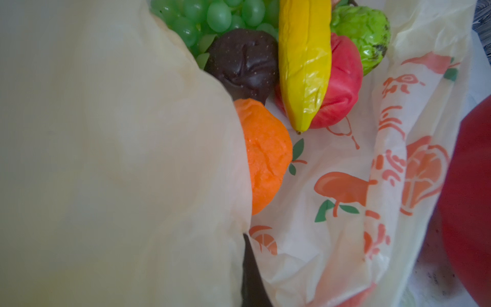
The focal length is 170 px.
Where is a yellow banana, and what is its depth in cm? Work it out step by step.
Position in the image: (305, 54)
Edges: (279, 66), (331, 66)
Apparent span = 331 − 279 = 52 px
Actual span ≈ 3.2 cm
Distance = focal length × actual span / apparent span = 170 × 3.2 / 52 = 10.5 cm
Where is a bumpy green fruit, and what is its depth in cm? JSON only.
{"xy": [360, 22], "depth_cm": 14.4}
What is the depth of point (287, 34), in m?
0.109
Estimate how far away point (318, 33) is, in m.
0.107
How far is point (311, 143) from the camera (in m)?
0.153
